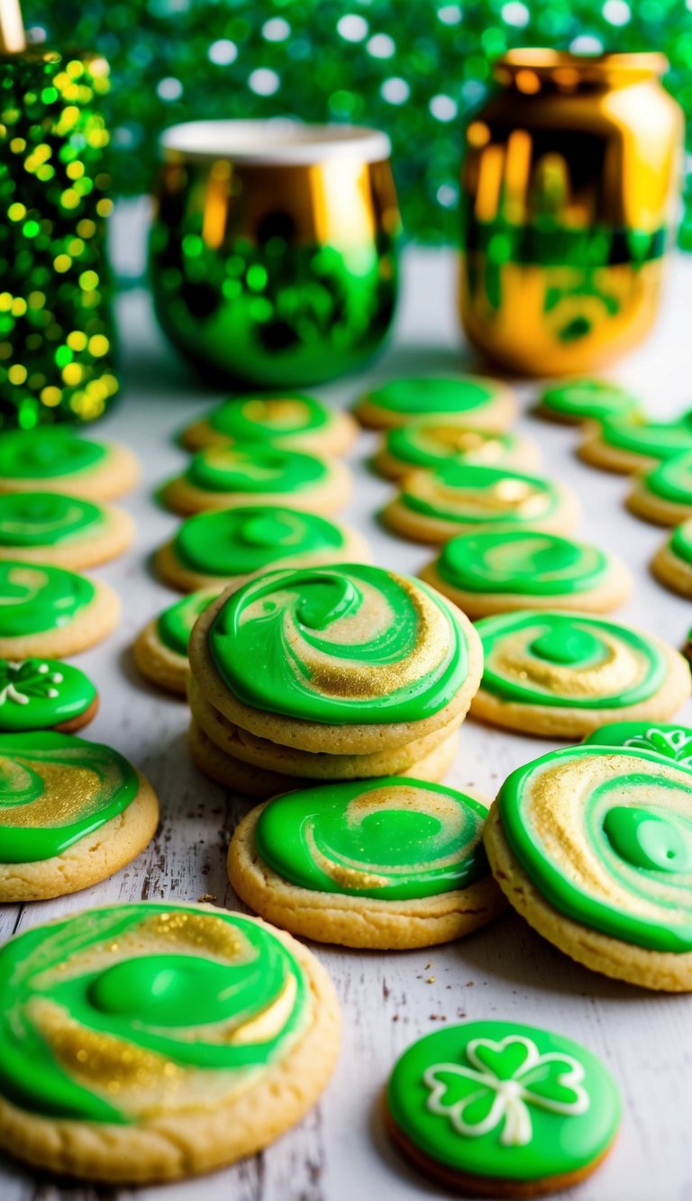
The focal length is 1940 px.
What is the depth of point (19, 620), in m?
0.594
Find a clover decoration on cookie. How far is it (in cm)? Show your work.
Pixel: (505, 1088)
Opposite edges: (431, 1095), (580, 1082)
Size in pixels = sqrt((580 - 431)^2 + (1095 - 1082)^2) = 150 px
Actual size ≈ 3.3 cm
Distance from the camera = focal length * actual size / size in pixels = 1940 * 3.3 / 150 = 42.7 cm
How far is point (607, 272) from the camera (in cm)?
78.2
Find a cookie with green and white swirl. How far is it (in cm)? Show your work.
Pixel: (335, 659)
Opposite edges: (189, 652), (479, 664)
Size in pixels = sqrt((479 - 189)^2 + (664 - 652)^2) = 290 px
Actual size ≈ 7.6 cm
Distance from the camera = focal length * actual size / size in pixels = 1940 * 7.6 / 290 = 50.8 cm
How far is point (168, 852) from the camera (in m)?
0.511
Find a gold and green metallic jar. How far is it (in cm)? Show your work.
Pixel: (569, 208)
Opposite edges: (540, 374), (593, 59)
Size in pixels = sqrt((593 - 540)^2 + (374 - 59)^2) = 319 px
Actual size ≈ 12.8 cm
Distance from the camera = focal length * actual size / size in pixels = 1940 * 12.8 / 319 = 77.8 cm
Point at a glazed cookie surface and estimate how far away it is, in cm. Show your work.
Pixel: (368, 862)
Opposite edges: (229, 858), (488, 869)
Size in pixels = sqrt((488 - 229)^2 + (869 - 858)^2) = 259 px
Actual size ≈ 6.4 cm
Distance from the camera = focal length * actual size / size in pixels = 1940 * 6.4 / 259 = 47.9 cm
